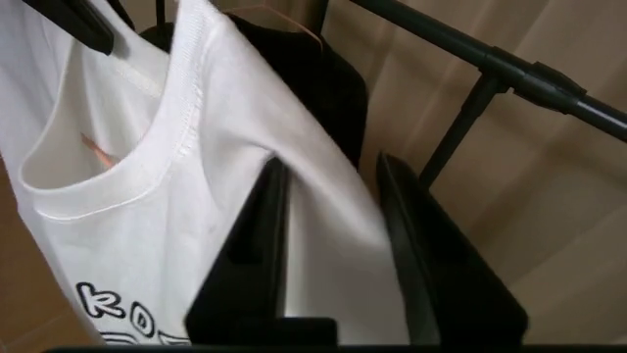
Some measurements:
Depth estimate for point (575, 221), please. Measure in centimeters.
About 49.3 centimeters from the camera.
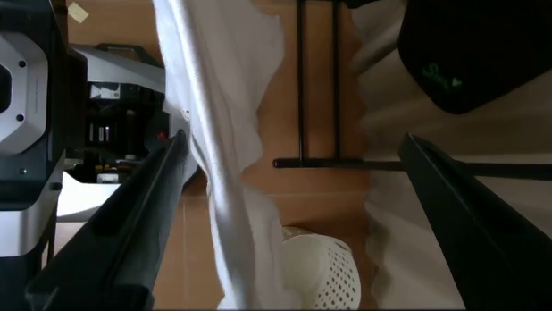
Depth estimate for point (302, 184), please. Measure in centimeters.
About 127.4 centimeters from the camera.
